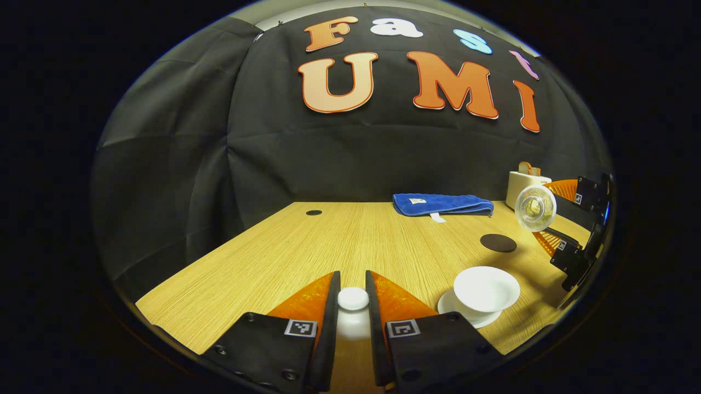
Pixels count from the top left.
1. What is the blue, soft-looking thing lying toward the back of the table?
It is a folded blue towel.
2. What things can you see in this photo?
I can see a wooden table, a blue cloth, a white cup on a saucer, two grippers with orange parts, a clear round object, and a black backdrop with letters.
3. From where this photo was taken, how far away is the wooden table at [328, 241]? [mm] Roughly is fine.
381
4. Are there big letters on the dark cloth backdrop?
Yes, large colorful letters are fixed to the dark backdrop.
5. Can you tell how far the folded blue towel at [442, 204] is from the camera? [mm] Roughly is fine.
548
